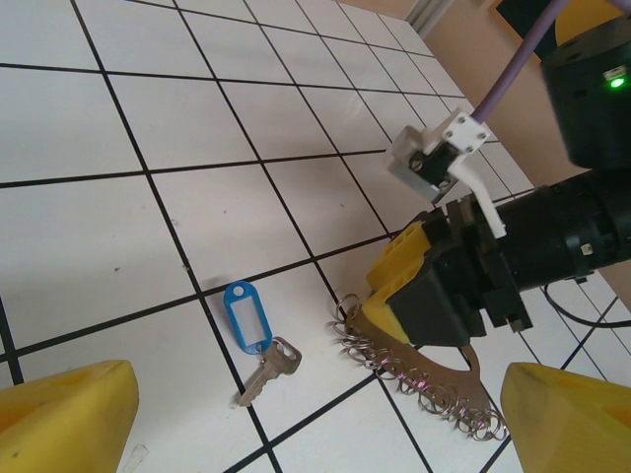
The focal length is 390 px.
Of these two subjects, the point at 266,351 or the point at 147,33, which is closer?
the point at 266,351

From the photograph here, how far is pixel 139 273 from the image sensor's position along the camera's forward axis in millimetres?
240

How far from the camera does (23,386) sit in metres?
0.077

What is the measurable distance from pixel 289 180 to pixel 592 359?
0.410m

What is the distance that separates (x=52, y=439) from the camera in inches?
2.60

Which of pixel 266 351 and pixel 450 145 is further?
pixel 266 351

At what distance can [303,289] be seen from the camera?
11.62 inches

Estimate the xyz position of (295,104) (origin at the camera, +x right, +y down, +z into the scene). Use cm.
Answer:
(-1.9, -14.2, 41.4)

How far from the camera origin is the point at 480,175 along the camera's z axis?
21.76 inches

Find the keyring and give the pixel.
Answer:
[434, 378]

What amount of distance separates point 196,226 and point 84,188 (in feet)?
0.243

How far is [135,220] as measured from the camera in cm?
25.6

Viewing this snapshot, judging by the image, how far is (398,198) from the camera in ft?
1.382

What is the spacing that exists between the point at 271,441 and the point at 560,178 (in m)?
0.659

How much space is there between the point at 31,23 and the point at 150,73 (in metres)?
0.087

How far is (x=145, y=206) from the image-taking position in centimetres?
26.5

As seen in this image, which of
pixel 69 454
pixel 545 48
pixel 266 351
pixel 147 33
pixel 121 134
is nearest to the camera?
pixel 69 454

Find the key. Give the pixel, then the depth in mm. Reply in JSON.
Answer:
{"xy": [283, 361], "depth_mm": 256}

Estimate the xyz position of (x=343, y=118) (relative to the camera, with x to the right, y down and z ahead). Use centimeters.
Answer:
(3.5, -13.8, 44.9)
